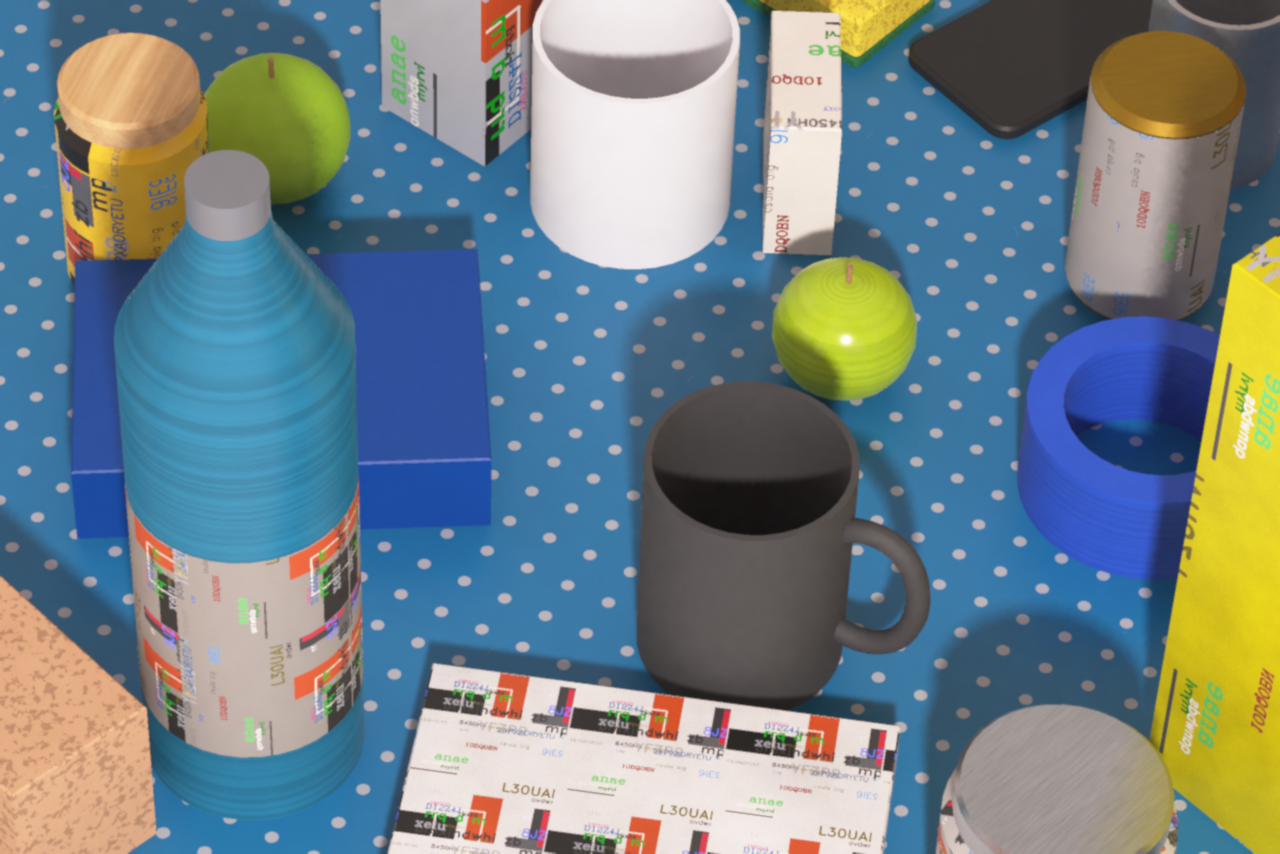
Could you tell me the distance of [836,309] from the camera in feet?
6.393

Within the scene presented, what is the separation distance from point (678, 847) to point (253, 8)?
542 millimetres

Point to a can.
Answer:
(1154, 176)

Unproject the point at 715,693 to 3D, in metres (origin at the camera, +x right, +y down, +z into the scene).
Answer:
(0.030, 0.108, 1.857)

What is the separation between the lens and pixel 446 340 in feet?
6.389

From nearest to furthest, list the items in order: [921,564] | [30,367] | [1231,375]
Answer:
[1231,375]
[921,564]
[30,367]

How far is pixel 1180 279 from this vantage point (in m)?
2.000

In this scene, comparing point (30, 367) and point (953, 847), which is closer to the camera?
point (953, 847)

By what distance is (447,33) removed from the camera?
2.038 meters

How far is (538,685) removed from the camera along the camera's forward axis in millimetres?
1844

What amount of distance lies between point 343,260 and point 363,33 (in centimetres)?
19.5

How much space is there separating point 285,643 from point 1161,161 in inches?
17.70

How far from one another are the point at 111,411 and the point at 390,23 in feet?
0.828

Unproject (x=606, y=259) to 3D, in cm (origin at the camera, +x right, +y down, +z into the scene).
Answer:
(-1.5, -7.4, 203.6)

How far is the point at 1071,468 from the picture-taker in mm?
1900

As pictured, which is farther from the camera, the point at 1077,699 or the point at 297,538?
the point at 1077,699

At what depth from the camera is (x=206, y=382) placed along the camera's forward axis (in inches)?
64.91

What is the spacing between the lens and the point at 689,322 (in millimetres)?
2017
